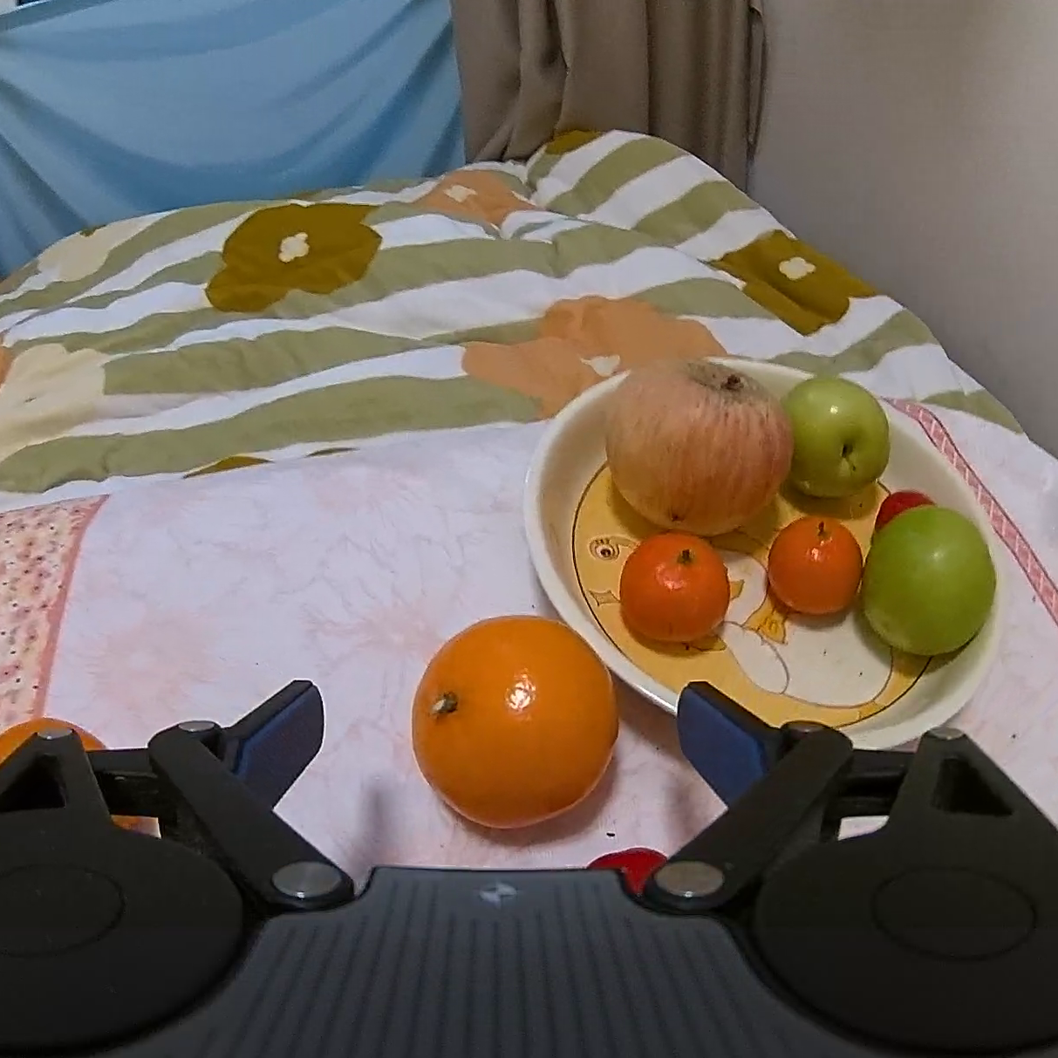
**Question:** To end up at the large apple at column 695, row 445, should the orange at column 514, row 719 be nudged left or right?
**Answer:** right

**Question:** The large apple at column 695, row 445 remains still. In the picture, must the orange at column 514, row 719 travel down or up to get to it?
**Answer:** up

**Question:** Is the orange at column 514, row 719 small enough across to fit between gripper fingers set to 9.5 cm? Reply YES or NO.
**Answer:** YES

